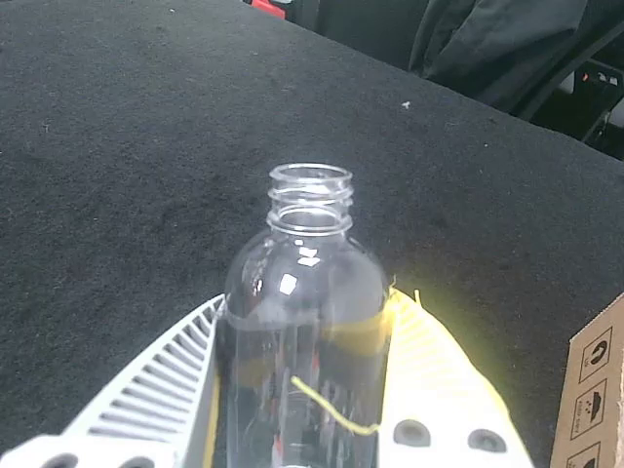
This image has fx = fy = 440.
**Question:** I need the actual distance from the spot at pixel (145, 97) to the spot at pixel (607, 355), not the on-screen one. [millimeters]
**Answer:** around 339 mm

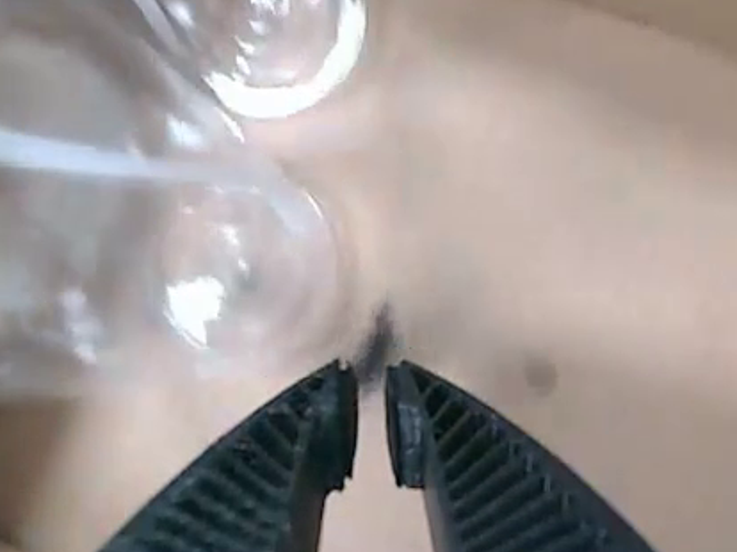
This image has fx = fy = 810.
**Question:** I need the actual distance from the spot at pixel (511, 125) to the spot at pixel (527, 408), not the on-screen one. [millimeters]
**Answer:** around 55 mm

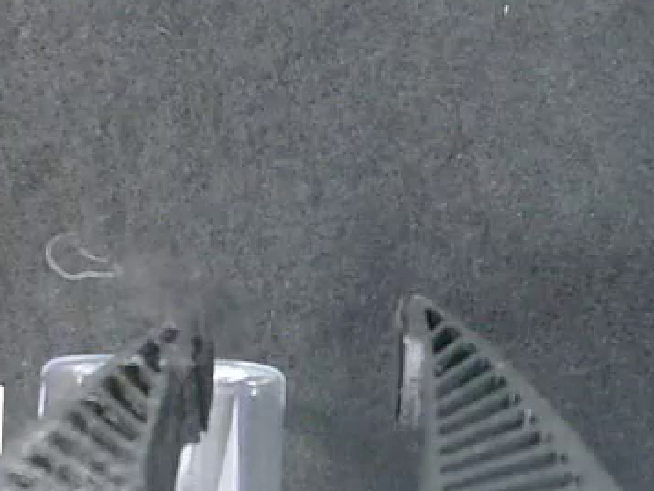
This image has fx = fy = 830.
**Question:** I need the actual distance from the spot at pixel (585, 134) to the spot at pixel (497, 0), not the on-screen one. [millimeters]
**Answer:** around 34 mm

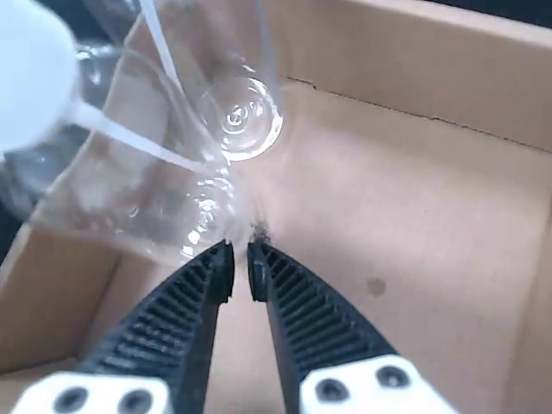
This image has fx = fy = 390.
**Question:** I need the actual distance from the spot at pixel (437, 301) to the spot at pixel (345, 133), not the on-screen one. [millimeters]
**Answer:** around 72 mm

